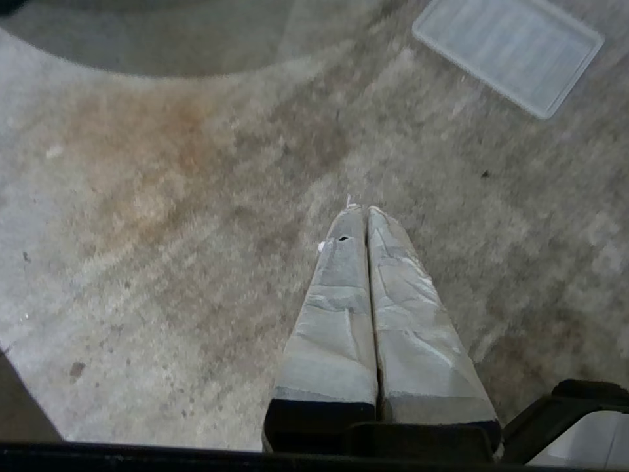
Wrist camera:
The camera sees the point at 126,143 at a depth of 69.1cm.
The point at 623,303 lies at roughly 61.8cm from the camera.
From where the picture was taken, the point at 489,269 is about 63.3cm away.
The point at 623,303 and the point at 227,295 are 59.4cm apart.
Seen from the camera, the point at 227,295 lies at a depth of 63.6cm.
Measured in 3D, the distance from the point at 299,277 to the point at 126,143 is 35.6cm.
